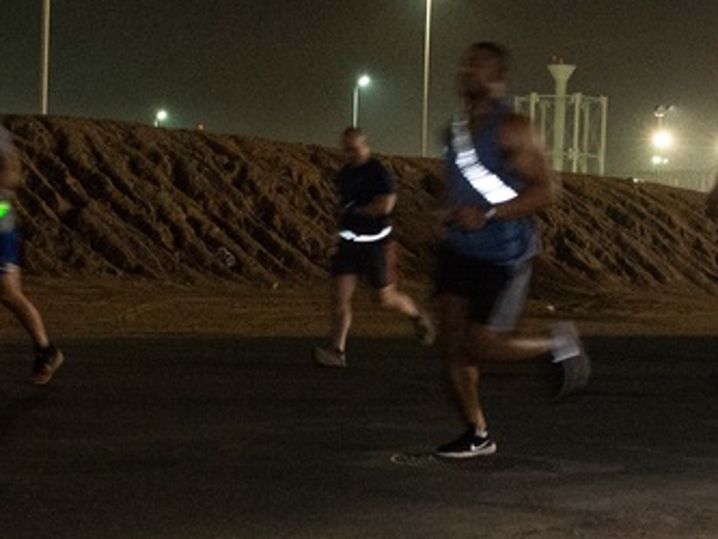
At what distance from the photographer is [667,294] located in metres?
36.4

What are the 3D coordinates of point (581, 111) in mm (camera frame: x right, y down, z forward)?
(9015, -6452, 69978)

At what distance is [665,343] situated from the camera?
17.3 m

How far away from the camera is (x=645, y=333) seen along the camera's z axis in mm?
20935

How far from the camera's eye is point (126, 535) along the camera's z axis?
20.0 feet

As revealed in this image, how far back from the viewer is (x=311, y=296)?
93.5 ft

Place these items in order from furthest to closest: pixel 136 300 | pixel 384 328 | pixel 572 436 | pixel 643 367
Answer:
pixel 136 300
pixel 384 328
pixel 643 367
pixel 572 436

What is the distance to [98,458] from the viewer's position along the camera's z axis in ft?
25.5

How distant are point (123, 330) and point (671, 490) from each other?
11615mm

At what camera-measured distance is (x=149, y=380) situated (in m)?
11.2

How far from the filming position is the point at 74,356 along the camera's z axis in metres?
12.9

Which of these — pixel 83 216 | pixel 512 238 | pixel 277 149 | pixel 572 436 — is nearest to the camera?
pixel 512 238

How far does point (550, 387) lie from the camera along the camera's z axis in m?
8.26

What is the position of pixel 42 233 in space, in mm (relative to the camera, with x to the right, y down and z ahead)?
(-5543, -621, 29572)

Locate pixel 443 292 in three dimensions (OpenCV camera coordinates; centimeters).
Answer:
(37, 10, 759)

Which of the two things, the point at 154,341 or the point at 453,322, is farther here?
the point at 154,341

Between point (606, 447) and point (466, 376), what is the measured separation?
1425 mm

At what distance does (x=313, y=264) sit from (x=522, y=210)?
25.6 meters

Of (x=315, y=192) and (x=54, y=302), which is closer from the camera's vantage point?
(x=54, y=302)

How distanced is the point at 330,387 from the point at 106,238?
63.5 feet

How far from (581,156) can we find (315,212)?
34.2 m

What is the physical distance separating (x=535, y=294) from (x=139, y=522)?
975 inches

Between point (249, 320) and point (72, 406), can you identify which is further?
point (249, 320)
